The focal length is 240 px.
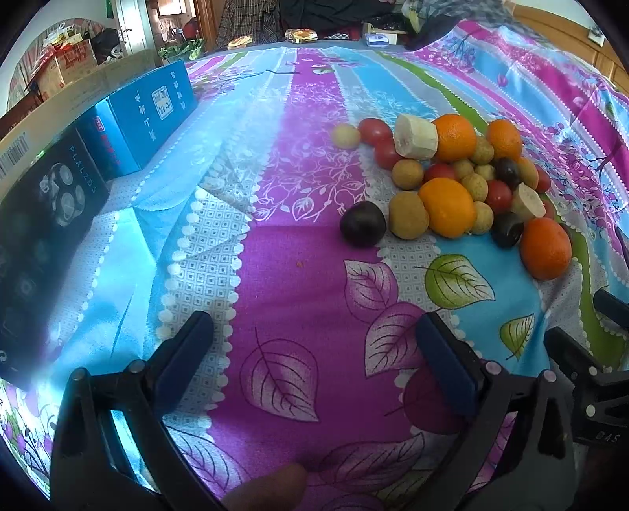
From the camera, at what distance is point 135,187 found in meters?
0.15

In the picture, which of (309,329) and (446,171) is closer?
(309,329)

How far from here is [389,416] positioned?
0.235ft

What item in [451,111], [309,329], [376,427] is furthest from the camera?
[451,111]

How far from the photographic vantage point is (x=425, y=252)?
0.12 meters

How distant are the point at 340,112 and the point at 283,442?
10.18 inches

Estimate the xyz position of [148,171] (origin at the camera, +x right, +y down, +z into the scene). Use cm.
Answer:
(-13.3, -6.8, 15.9)

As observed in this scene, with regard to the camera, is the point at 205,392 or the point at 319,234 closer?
the point at 205,392

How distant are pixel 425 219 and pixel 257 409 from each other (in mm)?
116

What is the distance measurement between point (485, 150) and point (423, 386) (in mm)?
160

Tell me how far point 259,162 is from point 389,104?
0.18 meters

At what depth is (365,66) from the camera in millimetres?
346

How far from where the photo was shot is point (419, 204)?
0.11 m

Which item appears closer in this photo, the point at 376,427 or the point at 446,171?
the point at 376,427

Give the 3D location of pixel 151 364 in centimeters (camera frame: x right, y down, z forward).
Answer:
(-5.3, 3.7, 6.3)

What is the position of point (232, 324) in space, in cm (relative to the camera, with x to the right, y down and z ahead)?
(-3.3, 3.0, 9.6)

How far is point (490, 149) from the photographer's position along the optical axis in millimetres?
129

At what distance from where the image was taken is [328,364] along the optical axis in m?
0.09

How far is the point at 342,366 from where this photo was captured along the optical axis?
0.281ft

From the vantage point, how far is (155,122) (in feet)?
0.56

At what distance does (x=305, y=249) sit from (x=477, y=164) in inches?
5.62

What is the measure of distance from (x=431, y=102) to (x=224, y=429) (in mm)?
363

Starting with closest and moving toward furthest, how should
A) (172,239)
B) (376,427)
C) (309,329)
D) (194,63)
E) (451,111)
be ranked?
(376,427)
(309,329)
(172,239)
(451,111)
(194,63)
